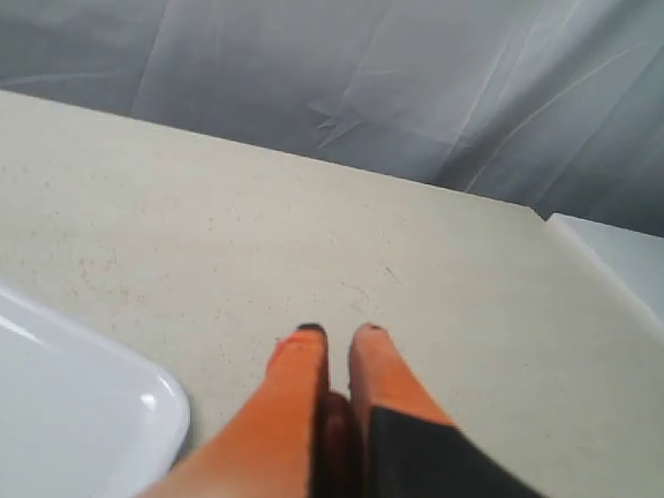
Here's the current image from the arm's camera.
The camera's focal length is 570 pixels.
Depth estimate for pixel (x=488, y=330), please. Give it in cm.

About 51.6 centimeters from the camera.

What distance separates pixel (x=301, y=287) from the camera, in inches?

About 16.7 inches.

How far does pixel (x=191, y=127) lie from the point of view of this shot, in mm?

It's roughly 652 millimeters from the lens.

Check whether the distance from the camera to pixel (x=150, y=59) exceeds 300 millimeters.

Yes.

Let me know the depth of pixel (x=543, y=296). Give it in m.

I'd estimate 0.639 meters.

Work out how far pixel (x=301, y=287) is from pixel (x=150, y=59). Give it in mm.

approx 320 millimeters

